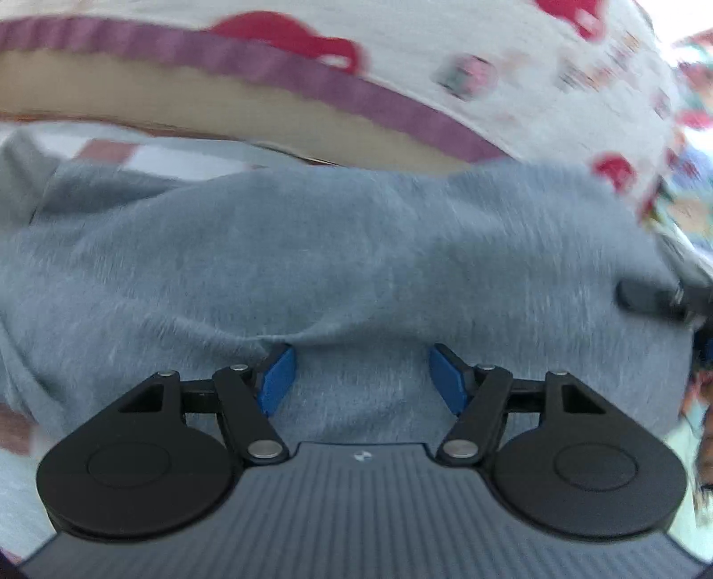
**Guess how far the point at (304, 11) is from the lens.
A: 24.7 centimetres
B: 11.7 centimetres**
A

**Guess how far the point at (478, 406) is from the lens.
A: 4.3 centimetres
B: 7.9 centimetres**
B

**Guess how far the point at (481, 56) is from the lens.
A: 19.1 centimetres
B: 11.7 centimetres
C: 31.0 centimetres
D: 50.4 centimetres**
C

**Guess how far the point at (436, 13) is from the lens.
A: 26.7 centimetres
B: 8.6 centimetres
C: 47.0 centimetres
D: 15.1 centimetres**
A

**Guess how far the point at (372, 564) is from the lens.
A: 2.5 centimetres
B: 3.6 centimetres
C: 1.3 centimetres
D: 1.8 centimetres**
B

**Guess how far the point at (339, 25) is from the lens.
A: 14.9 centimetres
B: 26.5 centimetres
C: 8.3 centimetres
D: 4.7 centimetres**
B

